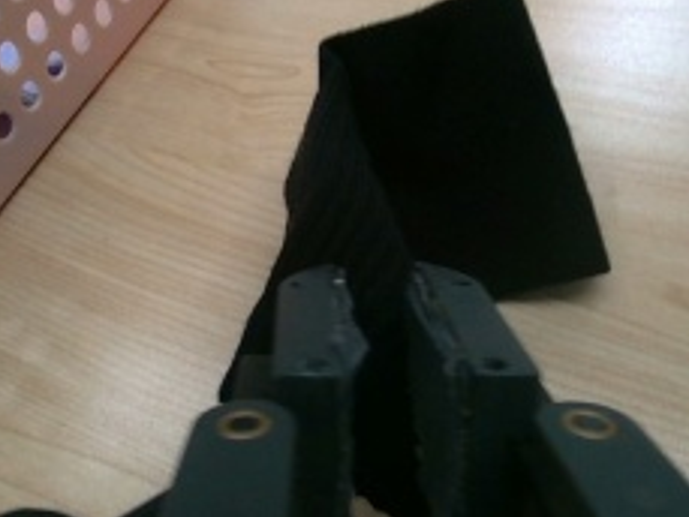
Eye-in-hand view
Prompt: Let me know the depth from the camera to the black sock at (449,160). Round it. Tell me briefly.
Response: 18 centimeters from the camera.

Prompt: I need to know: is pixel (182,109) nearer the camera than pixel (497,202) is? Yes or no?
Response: no

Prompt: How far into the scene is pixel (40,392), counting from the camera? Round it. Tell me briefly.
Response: 18 centimeters or so.

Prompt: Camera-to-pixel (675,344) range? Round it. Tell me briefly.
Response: Roughly 17 centimeters from the viewpoint.

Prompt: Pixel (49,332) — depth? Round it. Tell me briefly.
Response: That's 19 centimeters.

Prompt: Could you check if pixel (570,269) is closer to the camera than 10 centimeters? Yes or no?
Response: no

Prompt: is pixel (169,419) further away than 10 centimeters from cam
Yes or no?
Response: yes

